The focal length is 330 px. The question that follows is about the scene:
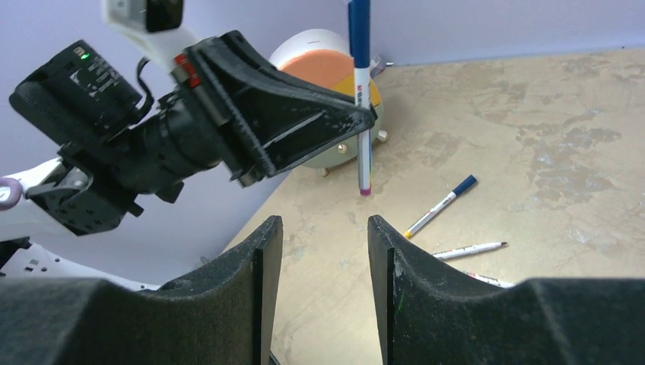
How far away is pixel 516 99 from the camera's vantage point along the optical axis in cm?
56.8

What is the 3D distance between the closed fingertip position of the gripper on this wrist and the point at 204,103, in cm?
12.1

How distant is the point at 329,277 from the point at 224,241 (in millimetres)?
382

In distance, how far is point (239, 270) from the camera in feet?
0.27

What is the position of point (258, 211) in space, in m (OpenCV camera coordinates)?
(-0.175, 0.060, 0.819)

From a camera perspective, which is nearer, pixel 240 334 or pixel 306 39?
pixel 240 334

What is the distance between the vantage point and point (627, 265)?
1.093 feet

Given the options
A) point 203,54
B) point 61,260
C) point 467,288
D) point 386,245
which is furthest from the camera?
point 61,260

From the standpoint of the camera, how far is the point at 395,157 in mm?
650

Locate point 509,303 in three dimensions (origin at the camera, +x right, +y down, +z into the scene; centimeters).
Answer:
(2.2, 1.4, 3.9)

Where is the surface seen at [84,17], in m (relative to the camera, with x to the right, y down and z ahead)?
(-0.434, -0.303, 0.577)

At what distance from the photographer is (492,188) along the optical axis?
1.581ft

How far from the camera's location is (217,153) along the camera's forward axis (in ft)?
0.79

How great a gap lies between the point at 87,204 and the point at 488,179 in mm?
498

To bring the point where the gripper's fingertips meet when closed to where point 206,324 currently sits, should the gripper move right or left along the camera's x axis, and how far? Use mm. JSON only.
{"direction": "left", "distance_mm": 19}

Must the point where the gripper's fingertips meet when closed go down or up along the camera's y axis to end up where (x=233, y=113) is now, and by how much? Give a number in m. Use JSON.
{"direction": "up", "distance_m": 0.064}

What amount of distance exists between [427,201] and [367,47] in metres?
0.37

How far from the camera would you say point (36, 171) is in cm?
30.3

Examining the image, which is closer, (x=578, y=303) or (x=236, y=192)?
(x=578, y=303)

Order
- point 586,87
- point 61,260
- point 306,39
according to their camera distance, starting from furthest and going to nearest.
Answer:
point 306,39, point 586,87, point 61,260

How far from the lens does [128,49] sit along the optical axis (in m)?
0.62

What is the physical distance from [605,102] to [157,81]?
0.78 m

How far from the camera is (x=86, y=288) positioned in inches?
1.34

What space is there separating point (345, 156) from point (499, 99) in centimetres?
30.7

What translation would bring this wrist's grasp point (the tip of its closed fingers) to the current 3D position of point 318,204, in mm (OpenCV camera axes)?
(-20, 20, 545)

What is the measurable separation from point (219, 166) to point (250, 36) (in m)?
0.31

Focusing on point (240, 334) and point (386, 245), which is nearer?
point (240, 334)
